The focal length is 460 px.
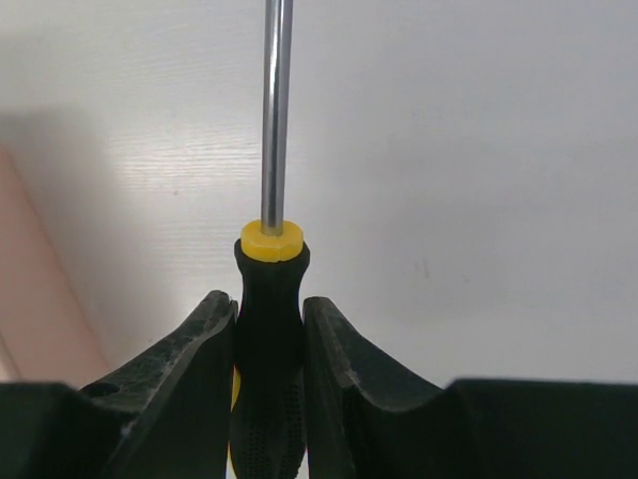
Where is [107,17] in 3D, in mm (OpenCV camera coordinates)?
(-178, -186, 369)

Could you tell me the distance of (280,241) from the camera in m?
0.123

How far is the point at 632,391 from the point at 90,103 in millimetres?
428

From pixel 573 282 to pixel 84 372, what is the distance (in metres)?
0.421

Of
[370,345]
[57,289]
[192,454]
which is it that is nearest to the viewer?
[192,454]

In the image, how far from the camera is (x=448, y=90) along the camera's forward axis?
1.266ft

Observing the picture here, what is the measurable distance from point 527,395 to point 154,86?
0.403m

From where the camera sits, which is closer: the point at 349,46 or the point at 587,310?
the point at 349,46

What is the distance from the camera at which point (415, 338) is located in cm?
41.9

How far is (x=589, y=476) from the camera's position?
0.104ft

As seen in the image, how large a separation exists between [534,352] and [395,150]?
0.711ft

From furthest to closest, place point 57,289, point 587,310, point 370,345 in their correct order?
point 587,310 → point 57,289 → point 370,345

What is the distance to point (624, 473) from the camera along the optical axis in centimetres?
3.2

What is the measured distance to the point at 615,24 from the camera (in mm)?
380

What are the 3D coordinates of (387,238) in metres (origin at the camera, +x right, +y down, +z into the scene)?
(0.058, 0.000, 0.404)

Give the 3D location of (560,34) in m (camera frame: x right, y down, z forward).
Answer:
(0.191, -0.163, 0.381)

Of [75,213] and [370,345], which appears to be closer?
[370,345]

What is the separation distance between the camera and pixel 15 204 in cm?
35.9

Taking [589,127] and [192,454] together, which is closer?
[192,454]

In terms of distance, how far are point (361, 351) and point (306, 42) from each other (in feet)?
1.120

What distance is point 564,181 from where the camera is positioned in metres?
0.400

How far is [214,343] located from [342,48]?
338mm

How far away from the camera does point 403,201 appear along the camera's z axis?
39.9 centimetres
